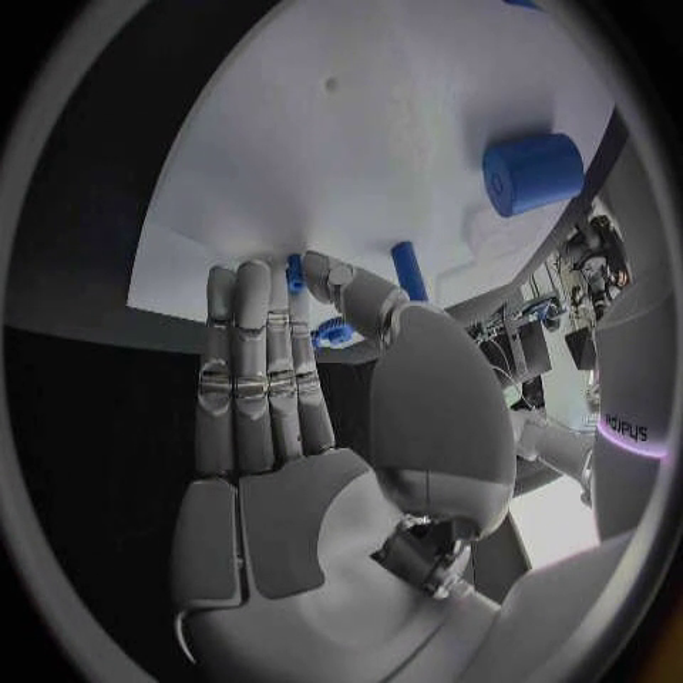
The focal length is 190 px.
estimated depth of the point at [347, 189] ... 8.7 centimeters
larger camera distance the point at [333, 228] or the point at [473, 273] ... the point at [473, 273]
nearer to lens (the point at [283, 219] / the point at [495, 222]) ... the point at [283, 219]
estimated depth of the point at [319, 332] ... 27.9 centimeters
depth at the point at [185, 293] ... 12.3 centimeters
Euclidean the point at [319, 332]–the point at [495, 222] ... 24.0 centimeters
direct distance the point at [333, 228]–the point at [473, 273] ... 19.9 centimeters
